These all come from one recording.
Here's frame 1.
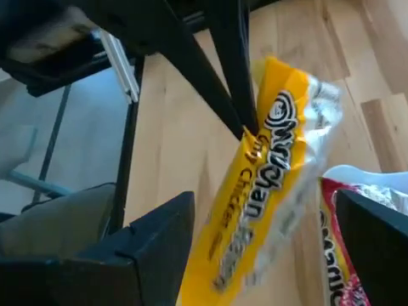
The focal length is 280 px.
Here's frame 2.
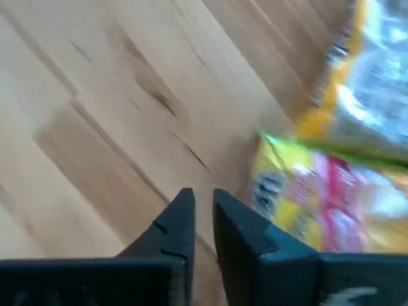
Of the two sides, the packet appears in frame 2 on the right.
